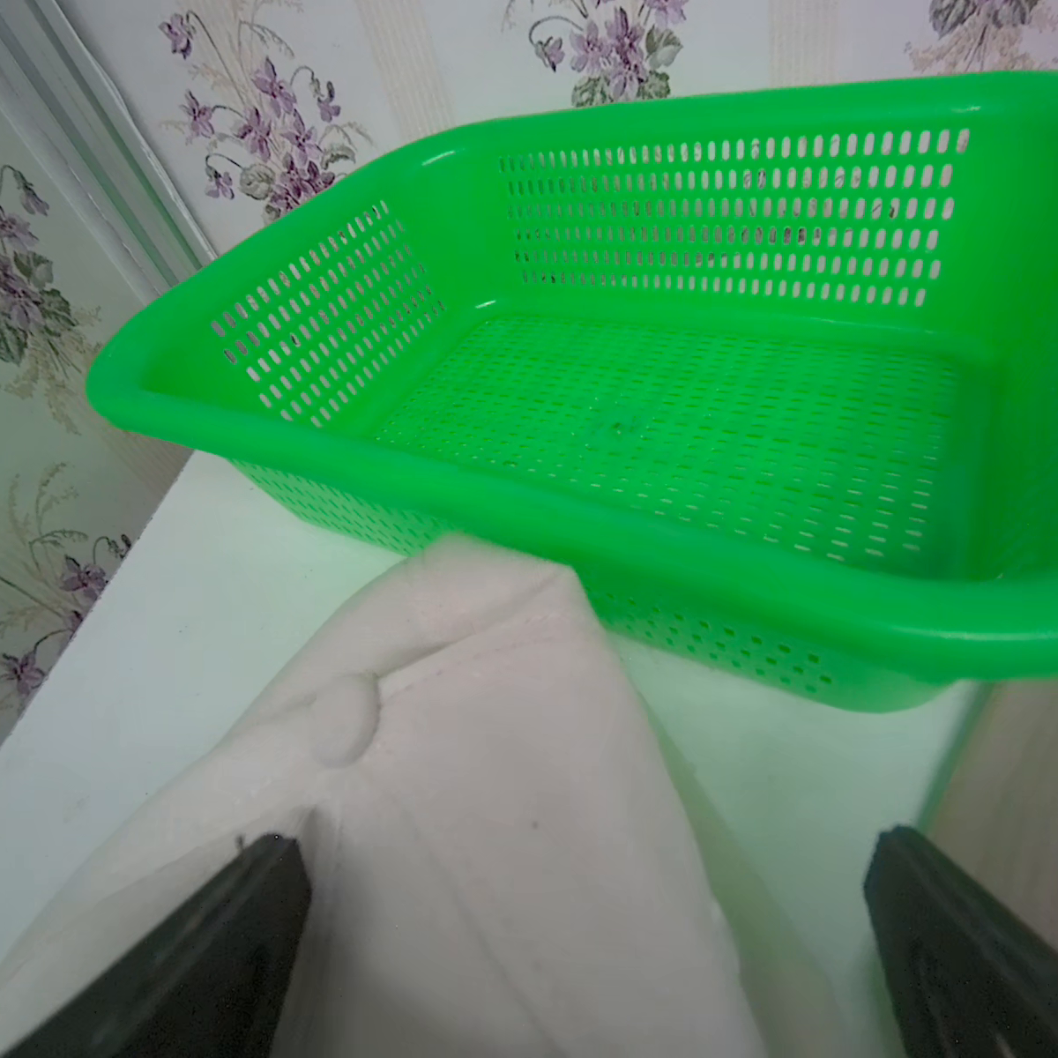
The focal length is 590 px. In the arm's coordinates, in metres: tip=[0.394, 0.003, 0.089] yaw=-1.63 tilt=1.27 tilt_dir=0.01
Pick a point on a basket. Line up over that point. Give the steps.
Basket: pixel (842, 361)
Spot straight below the gripper: (653, 973)
Error right in the picture ≈ 0.112 m
Error up in the picture ≈ 0.225 m
Picture right, in the arm's axes = (cos(yaw), sin(yaw)) = (cos(-1.63), sin(-1.63)) = (-0.059, -0.998)
Picture up, in the arm's axes = (-sin(yaw), cos(yaw)) = (0.998, -0.059)
Move = error right × picture right + error up × picture up = 0.112 × (-0.059, -0.998) + 0.225 × (0.998, -0.059) = (0.218, -0.125) m
Goal = tip + move = (0.394, 0.003) + (0.218, -0.125) = (0.612, -0.122) m
Length of the move = √(0.218² + (-0.125)²) = 0.251 m
Already lined up (within 0.02 m)? 0.251 ≥ 0.02, so no
